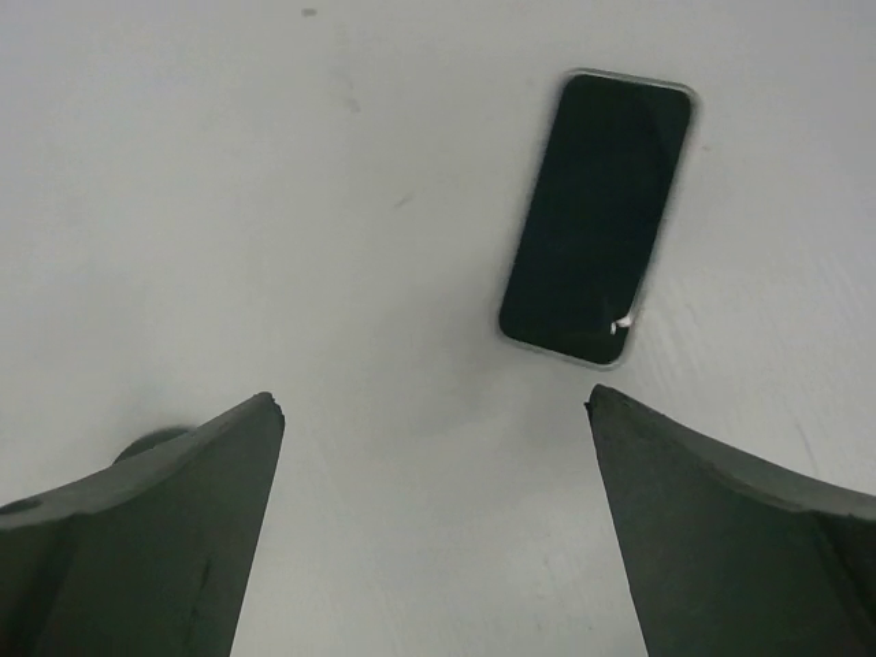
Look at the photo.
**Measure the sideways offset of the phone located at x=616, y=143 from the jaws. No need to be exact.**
91 mm to the right

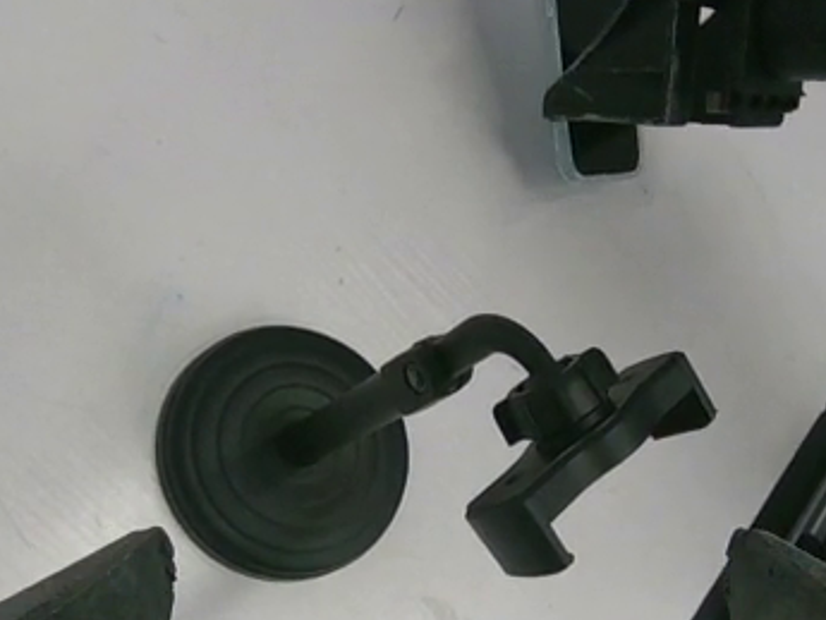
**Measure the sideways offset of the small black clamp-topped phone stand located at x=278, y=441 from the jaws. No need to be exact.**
75 mm to the left

